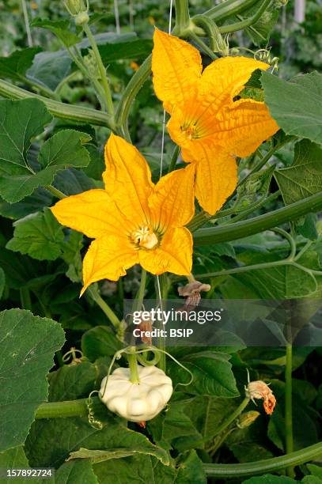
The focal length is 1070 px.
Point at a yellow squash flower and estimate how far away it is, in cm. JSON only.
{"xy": [209, 113], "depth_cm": 95.1}
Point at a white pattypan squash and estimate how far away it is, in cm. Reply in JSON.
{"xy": [137, 393], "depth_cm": 100.2}
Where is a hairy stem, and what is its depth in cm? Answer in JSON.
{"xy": [288, 405], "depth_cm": 121.2}
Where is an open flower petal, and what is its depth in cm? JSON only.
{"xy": [127, 179], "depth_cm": 95.8}
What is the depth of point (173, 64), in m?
0.934
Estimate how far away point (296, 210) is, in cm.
97.3
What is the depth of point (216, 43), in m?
0.989
